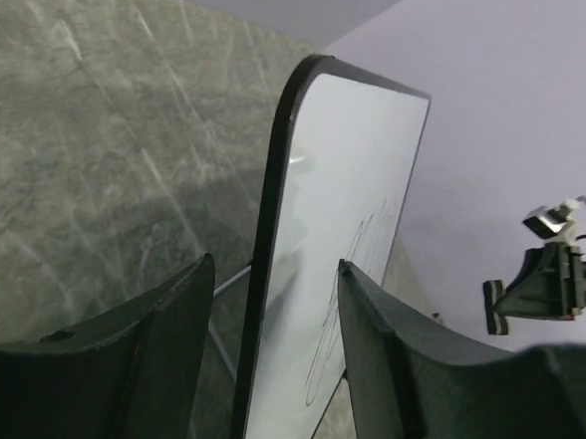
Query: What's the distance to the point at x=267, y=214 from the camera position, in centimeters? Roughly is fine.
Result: 13 cm
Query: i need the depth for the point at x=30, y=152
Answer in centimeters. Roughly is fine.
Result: 24 cm
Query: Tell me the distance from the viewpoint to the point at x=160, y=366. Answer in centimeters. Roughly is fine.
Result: 9 cm
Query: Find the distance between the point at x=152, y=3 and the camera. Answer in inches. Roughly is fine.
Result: 16 in
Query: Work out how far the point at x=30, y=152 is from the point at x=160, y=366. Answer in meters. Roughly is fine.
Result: 0.22 m
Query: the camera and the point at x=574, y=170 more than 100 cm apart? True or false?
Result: false
